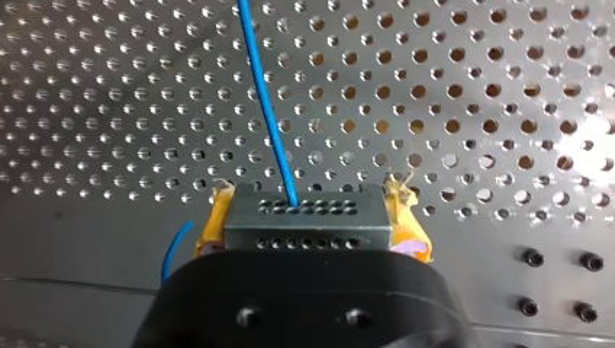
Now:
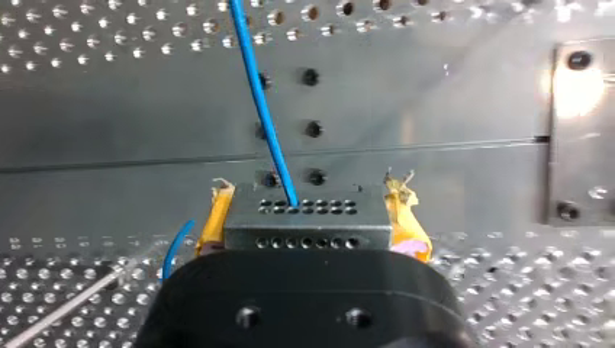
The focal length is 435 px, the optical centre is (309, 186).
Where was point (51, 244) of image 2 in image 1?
out of view
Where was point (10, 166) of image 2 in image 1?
hidden
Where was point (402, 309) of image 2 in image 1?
on the gripper
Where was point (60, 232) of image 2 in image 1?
out of view
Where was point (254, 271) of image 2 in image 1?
on the gripper
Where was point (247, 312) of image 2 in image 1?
on the gripper
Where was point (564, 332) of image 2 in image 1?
out of view
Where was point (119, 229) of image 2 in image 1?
out of view
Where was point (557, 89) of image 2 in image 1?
out of view
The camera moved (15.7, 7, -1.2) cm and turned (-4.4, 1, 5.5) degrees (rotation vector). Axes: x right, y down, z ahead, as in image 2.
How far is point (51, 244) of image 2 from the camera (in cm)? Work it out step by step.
Same point in image 1: out of view, so can't triangulate
Estimated depth ≈ 34.8 cm
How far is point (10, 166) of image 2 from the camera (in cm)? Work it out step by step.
Same point in image 1: hidden, so can't triangulate
Estimated depth ≈ 33.9 cm
